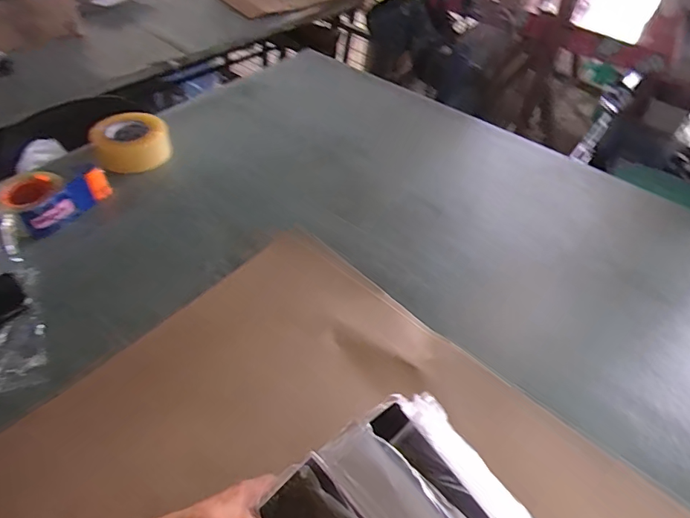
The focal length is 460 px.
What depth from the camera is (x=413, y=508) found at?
1.286 feet

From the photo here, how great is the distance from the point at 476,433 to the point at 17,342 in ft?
2.098

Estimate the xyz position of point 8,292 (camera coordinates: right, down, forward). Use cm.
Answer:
(-53.8, 5.3, 73.7)

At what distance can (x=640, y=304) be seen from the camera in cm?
118.0

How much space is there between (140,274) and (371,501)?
61.5 cm

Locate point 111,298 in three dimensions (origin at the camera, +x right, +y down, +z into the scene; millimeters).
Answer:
(-400, 68, 788)

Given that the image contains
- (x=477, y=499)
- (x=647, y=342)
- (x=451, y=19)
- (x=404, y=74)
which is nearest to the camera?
(x=477, y=499)

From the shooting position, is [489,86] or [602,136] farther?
[602,136]

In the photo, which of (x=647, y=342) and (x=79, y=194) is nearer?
(x=79, y=194)

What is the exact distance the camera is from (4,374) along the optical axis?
60.1 centimetres

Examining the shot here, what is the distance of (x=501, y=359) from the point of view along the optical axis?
1277mm

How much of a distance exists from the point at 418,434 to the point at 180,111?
3.388ft

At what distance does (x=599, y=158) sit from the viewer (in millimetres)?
2072

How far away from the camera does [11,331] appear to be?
0.661m

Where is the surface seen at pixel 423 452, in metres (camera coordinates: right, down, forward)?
(0.072, 0.178, 0.422)

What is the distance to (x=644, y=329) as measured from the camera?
1.176 meters

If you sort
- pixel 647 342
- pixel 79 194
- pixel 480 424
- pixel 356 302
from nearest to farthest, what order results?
pixel 480 424 < pixel 356 302 < pixel 79 194 < pixel 647 342

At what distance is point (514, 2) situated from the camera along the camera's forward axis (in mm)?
1830

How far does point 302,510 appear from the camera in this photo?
1.307ft

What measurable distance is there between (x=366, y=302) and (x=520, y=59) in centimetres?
163.1

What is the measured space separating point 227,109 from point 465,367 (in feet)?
3.388

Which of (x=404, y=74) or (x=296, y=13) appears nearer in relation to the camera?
(x=296, y=13)

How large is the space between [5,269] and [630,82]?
261.2cm
